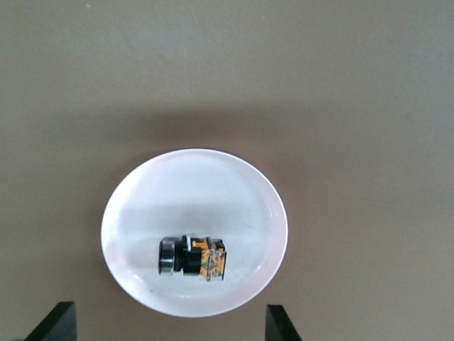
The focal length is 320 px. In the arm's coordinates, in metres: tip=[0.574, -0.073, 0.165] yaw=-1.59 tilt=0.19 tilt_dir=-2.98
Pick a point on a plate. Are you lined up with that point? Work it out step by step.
Plate: at (201, 193)
Spot straight below the gripper: (176, 202)
Offset right in the picture ≈ 0.026 m
Offset up in the picture ≈ 0.009 m
Picture right, in the arm's axes = (cos(yaw), sin(yaw)) = (cos(-1.59), sin(-1.59)) = (-0.019, -1.000)
Picture up, in the arm's axes = (-sin(yaw), cos(yaw)) = (1.000, -0.019)
Move = offset right × picture right + offset up × picture up = 0.026 × (-0.019, -1.000) + 0.009 × (1.000, -0.019) = (0.009, -0.026) m
Goal = tip + move = (0.574, -0.073) + (0.009, -0.026) = (0.583, -0.099) m
Length of the move = √(0.009² + (-0.026)²) = 0.028 m
Lined up (within 0.02 m)? 0.028 ≥ 0.02, so no
